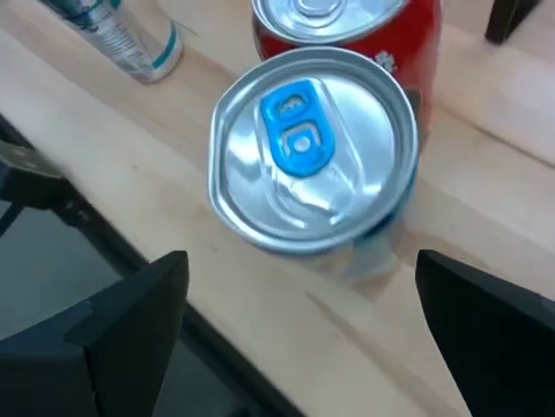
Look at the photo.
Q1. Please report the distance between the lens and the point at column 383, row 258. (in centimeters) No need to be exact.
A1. The point at column 383, row 258 sits about 21 cm away.

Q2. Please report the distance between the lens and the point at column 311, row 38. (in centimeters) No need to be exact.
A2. The point at column 311, row 38 sits about 11 cm away.

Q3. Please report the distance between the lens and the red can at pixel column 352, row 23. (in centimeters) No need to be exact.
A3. The red can at pixel column 352, row 23 sits about 11 cm away.

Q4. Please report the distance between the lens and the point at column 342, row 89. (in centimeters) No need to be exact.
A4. The point at column 342, row 89 sits about 10 cm away.

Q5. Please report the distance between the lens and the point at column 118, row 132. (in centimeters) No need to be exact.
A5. The point at column 118, row 132 sits about 29 cm away.

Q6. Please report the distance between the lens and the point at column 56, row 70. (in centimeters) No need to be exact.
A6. The point at column 56, row 70 sits about 33 cm away.

